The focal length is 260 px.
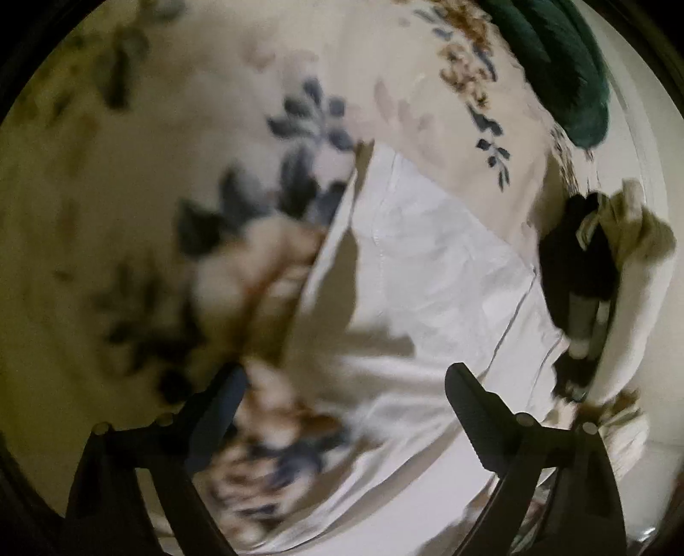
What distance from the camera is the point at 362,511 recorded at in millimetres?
165

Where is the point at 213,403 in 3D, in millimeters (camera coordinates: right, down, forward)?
(-45, 38, 77)

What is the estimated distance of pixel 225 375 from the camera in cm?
9.3

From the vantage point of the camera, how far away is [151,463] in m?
0.044

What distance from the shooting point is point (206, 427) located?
0.231 feet

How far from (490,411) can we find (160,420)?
11.3 cm

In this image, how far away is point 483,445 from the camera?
0.239ft

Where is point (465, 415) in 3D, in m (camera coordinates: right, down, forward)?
(0.050, 0.049, 0.089)

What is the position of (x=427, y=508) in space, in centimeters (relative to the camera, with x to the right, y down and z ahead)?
(10.1, 25.3, 21.8)

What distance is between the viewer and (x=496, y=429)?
6.8cm

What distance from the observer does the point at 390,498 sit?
7.11 inches

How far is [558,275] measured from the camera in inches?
9.47

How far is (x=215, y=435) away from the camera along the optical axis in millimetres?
76
